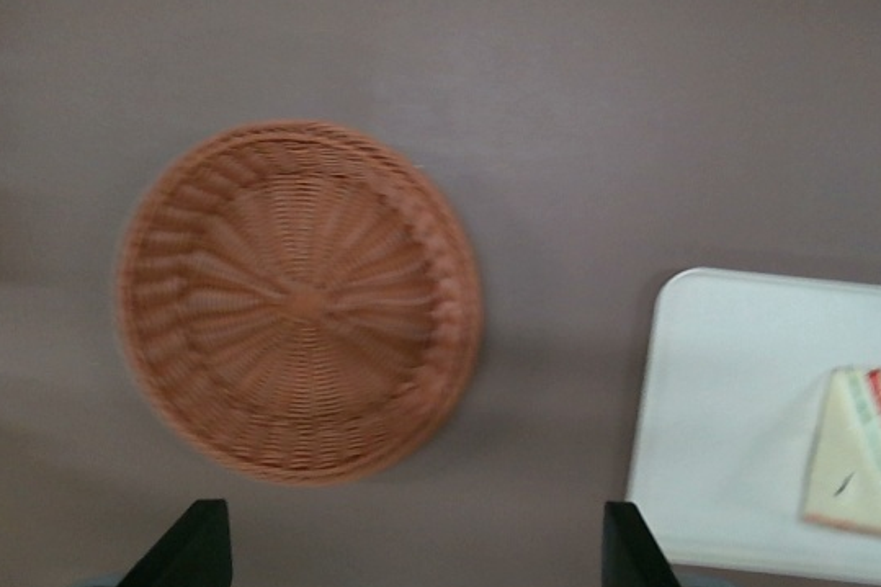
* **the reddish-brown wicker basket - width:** 0.293 m
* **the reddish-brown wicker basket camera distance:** 0.542 m
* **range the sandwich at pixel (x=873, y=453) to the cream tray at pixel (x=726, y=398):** 0.141 m
